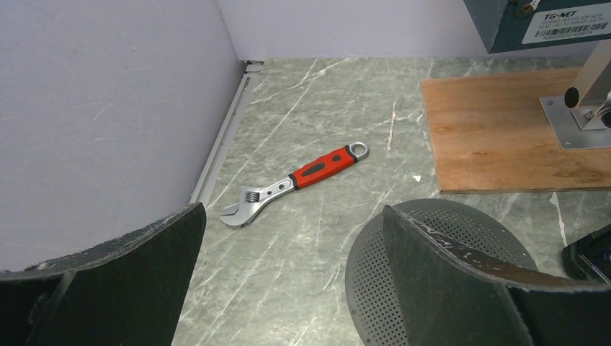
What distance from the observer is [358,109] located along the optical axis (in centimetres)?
55.4

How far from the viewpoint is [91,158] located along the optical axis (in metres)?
0.371

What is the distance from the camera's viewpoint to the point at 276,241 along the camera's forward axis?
453 mm

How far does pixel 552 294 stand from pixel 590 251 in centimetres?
40.2

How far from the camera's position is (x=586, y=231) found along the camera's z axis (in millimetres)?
387

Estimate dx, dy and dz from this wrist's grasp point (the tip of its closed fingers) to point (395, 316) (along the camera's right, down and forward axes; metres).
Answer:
(0.100, 0.128, 0.169)

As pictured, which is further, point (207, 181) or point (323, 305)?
point (207, 181)

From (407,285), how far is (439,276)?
0.029 meters

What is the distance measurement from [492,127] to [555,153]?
8.9 cm

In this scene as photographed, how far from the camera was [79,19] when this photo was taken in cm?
34.3

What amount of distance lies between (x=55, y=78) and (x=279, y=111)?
340 mm

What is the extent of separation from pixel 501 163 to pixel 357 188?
209 mm

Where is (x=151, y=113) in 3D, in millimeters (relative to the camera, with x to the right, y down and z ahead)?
(-226, -91, 457)

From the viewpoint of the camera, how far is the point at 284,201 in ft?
1.594

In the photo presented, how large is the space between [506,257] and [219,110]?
0.541m

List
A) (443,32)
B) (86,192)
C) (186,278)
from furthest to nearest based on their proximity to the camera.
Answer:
(443,32)
(86,192)
(186,278)

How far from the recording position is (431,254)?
9.1 centimetres

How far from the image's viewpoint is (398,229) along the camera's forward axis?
123 mm

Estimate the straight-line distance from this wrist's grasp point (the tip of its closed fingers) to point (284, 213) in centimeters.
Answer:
32.9

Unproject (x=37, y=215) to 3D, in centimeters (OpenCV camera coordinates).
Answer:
(-27.7, 4.2, 31.9)

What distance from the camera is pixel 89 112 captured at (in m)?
0.364

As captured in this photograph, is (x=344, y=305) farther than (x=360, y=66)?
No

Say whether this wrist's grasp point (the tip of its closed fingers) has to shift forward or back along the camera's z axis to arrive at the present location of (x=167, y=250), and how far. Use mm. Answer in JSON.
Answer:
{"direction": "back", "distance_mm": 39}

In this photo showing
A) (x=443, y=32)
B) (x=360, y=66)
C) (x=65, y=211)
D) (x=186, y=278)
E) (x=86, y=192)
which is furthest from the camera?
(x=360, y=66)

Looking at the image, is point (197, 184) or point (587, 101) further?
point (197, 184)

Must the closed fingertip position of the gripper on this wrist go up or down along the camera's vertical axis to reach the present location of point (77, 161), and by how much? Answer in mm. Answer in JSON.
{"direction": "up", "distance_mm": 33}

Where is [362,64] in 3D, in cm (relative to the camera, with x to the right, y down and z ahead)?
(11.5, -21.8, 61.4)
